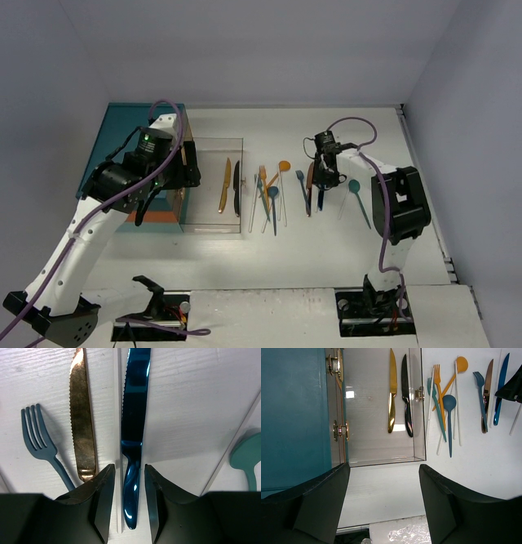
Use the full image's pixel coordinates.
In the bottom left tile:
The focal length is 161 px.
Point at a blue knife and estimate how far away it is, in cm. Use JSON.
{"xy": [133, 409], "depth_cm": 13.5}
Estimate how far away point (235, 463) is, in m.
0.146
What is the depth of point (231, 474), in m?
0.162
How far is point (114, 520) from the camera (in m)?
0.191
